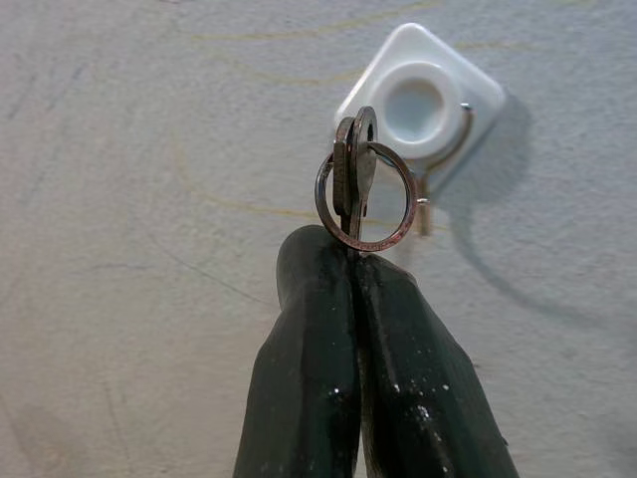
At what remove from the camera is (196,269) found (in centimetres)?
18.5

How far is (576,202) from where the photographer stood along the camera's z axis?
13.3 cm

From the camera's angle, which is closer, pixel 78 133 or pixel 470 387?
pixel 470 387

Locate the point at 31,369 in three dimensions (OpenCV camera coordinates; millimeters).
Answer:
(-172, 78, 239)

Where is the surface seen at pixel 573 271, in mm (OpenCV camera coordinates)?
(86, 11, 138)

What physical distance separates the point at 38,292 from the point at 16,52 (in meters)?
0.12

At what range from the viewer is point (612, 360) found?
0.464ft

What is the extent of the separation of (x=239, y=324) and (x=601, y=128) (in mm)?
156

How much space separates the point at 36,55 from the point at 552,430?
270 millimetres

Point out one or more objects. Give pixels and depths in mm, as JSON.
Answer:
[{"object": "keys", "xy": [360, 196], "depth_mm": 102}]

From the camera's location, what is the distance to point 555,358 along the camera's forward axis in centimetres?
14.7

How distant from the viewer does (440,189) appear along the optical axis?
144mm

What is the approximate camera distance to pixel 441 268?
15.2 centimetres

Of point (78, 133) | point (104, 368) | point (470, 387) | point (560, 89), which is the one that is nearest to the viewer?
point (470, 387)

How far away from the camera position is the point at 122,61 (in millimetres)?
170

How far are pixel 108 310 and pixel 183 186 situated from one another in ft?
0.27

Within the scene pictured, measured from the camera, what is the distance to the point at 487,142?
0.14 meters

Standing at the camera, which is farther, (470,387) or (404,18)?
(404,18)
